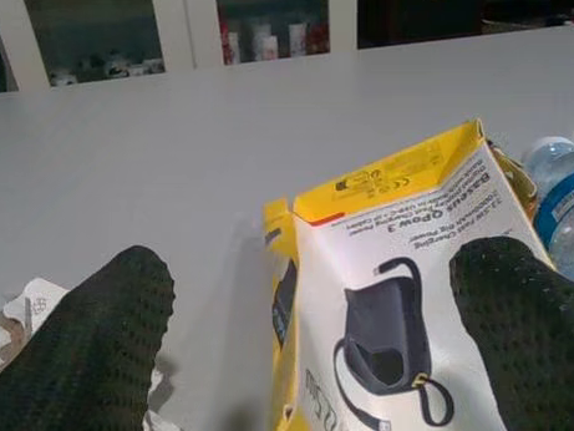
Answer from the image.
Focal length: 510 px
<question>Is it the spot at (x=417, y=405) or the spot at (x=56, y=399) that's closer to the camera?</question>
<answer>The spot at (x=56, y=399).</answer>
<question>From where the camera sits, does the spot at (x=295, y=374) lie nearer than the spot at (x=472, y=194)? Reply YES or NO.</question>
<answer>YES.</answer>
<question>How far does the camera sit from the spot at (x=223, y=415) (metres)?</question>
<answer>0.180 meters.</answer>
